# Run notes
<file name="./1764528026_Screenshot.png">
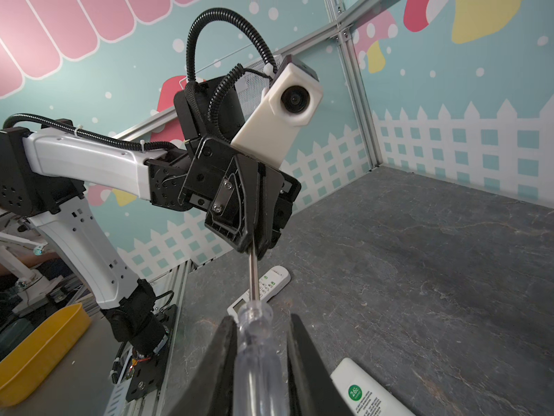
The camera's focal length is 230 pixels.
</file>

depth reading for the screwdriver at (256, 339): 8.3 cm
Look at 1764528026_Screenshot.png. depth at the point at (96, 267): 38.0 cm
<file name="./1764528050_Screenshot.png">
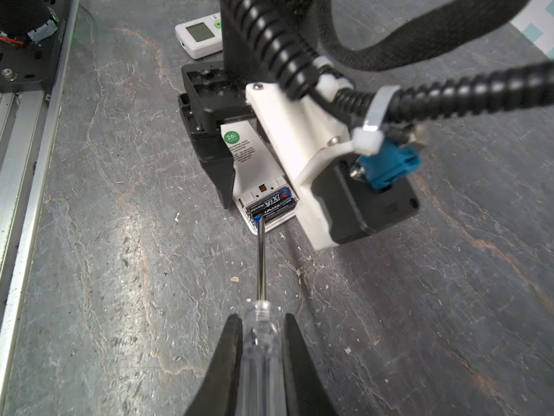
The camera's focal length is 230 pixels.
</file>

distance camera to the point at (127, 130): 23.9 cm
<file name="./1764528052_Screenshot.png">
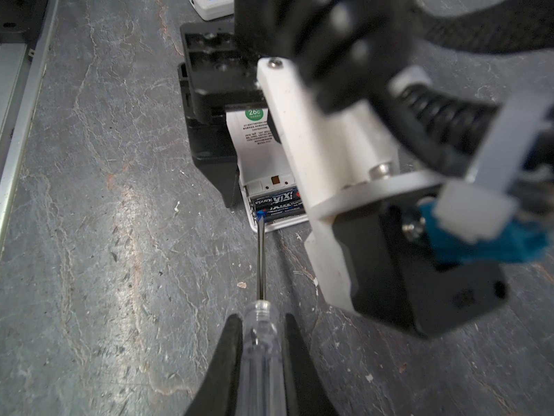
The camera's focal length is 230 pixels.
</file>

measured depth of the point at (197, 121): 10.9 cm
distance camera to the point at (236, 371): 6.5 cm
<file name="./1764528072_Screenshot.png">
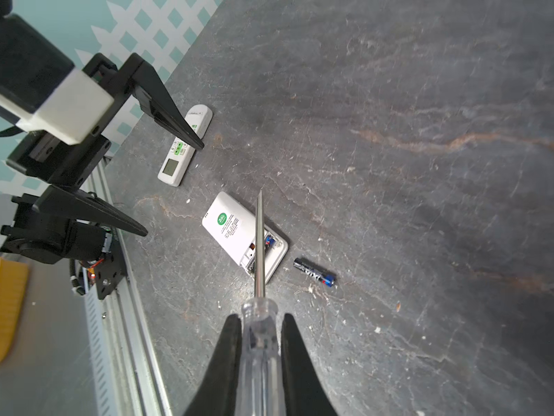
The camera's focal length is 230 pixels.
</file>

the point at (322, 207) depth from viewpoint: 25.9 cm
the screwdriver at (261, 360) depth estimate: 7.4 cm
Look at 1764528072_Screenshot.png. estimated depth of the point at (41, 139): 15.9 cm
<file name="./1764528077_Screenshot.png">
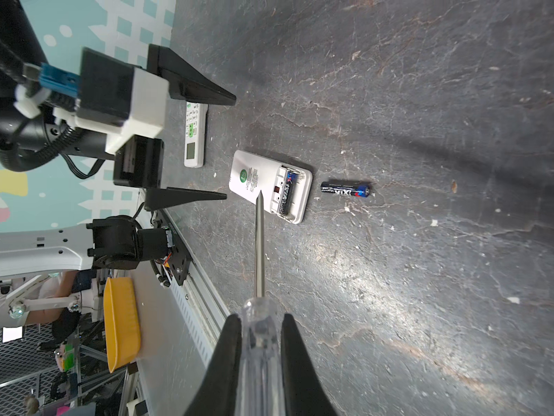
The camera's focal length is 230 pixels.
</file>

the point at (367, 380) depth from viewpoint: 20.1 cm
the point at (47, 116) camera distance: 18.1 cm
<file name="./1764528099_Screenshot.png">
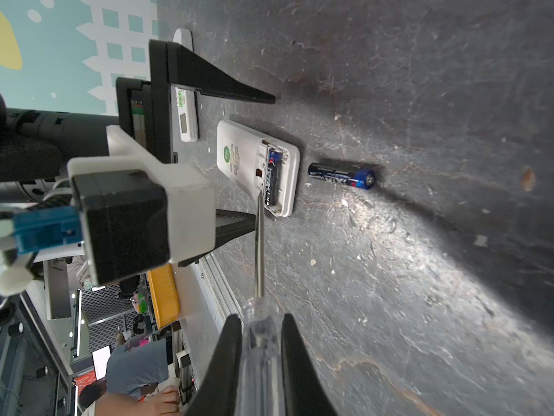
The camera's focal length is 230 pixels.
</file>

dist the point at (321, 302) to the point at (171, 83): 17.2 cm
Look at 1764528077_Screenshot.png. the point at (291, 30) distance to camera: 25.6 cm
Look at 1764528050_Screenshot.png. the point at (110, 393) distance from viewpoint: 15.6 cm
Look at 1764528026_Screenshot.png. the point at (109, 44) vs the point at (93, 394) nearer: The point at (93, 394)
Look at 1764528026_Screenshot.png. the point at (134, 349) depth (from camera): 48.0 cm
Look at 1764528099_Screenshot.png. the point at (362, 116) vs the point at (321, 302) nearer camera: The point at (362, 116)
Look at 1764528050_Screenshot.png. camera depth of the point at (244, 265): 20.1 cm
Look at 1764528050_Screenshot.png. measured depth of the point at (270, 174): 22.1 cm
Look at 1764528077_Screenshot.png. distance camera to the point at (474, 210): 15.2 cm
